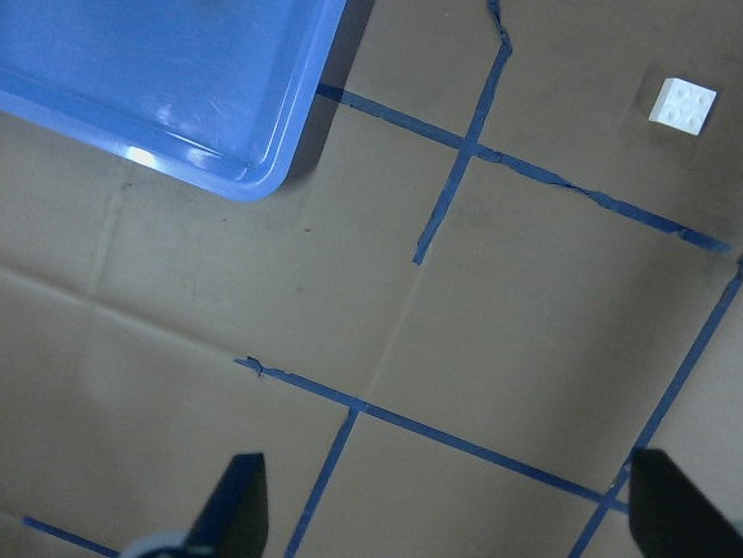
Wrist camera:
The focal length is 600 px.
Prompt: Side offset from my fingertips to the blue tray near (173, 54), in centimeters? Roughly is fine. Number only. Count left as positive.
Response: 19

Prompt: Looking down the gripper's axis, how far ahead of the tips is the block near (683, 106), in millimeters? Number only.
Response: 275

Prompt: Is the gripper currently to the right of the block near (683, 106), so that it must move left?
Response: No.

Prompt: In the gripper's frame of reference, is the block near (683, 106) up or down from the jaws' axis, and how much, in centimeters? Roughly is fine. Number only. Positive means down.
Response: -13

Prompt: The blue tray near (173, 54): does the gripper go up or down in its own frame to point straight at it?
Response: up

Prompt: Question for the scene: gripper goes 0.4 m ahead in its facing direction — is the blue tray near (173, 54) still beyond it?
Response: No.

